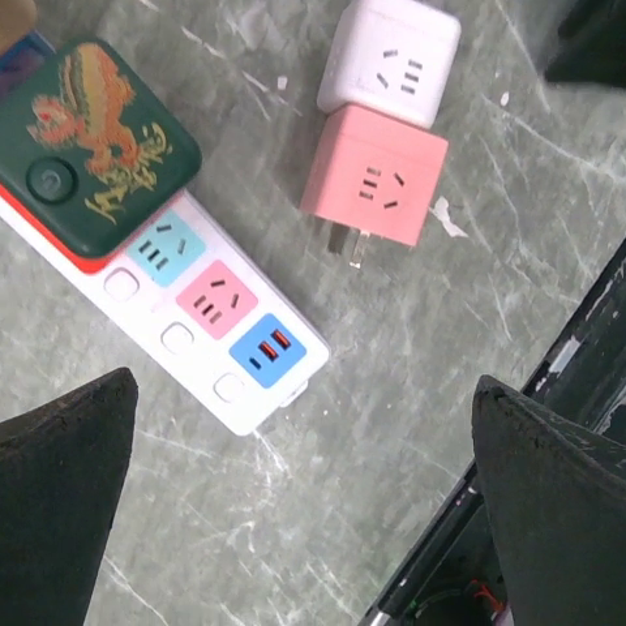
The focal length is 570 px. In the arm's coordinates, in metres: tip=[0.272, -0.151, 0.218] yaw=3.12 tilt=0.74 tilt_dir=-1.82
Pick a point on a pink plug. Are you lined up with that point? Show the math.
Pink plug: pixel (380, 157)
Going straight down, the gripper lands at: (254, 293)
Gap right in the image ≈ 0.062 m
Gap up in the image ≈ 0.073 m
Image right, in the arm's axes = (cos(yaw), sin(yaw)) = (cos(3.12), sin(3.12)) = (-1.000, 0.022)
Image up, in the arm's axes = (-sin(yaw), cos(yaw)) = (-0.022, -1.000)
Move = gap right × image right + gap up × image up = 0.062 × (-1.000, 0.022) + 0.073 × (-0.022, -1.000) = (-0.064, -0.072) m
New position = tip + move = (0.272, -0.151) + (-0.064, -0.072) = (0.208, -0.223) m
Distance to move = √((-0.064)² + (-0.072)²) = 0.096 m
Lined up (within 0.02 m)? 0.096 ≥ 0.02, so no
